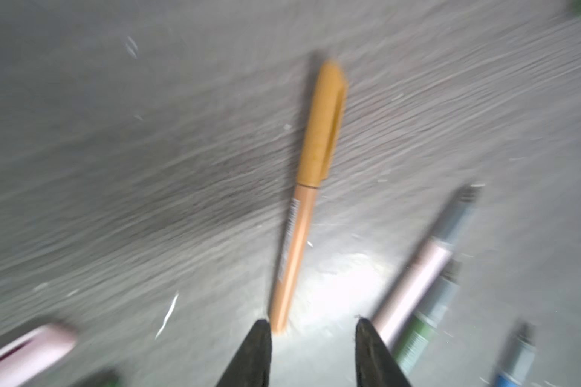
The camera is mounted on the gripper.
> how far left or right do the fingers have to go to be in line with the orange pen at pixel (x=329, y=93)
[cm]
The arm's lateral step to align the jaws with the orange pen at pixel (x=329, y=93) is 1.1 cm right.
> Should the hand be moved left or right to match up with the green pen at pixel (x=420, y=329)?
The green pen at pixel (x=420, y=329) is positioned to the gripper's right.
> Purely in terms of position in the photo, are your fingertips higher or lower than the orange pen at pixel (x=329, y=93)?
In the photo, the fingertips appear lower than the orange pen at pixel (x=329, y=93).
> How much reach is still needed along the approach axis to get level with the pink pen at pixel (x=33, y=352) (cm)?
In the gripper's forward direction, the gap from the tips to the pink pen at pixel (x=33, y=352) measures 1.2 cm.
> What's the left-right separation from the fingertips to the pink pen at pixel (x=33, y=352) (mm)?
Measured sideways from the fingers, the position of the pink pen at pixel (x=33, y=352) is 125 mm left.
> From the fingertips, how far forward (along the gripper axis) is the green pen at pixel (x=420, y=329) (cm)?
The gripper's remaining advance to be level with the green pen at pixel (x=420, y=329) is 4.8 cm.
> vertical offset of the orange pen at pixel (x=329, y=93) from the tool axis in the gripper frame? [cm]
The TCP, moving up or down in the gripper's own frame to center on the orange pen at pixel (x=329, y=93), needs to go 7.2 cm up.
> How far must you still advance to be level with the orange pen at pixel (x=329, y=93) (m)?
The remaining forward travel before the fingers are even with the orange pen at pixel (x=329, y=93) is 0.070 m.
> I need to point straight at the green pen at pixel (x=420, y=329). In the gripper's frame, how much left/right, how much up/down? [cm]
The sideways and vertical offset from the gripper's axis to the green pen at pixel (x=420, y=329) is 7.4 cm right and 6.3 cm down.
